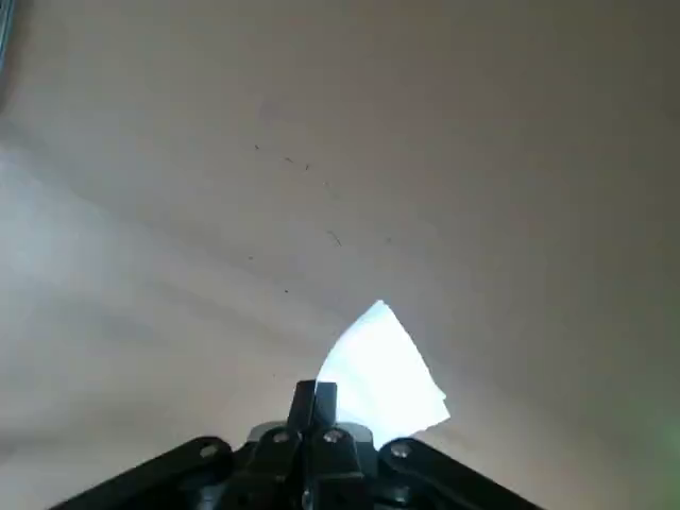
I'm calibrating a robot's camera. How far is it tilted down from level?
72 deg

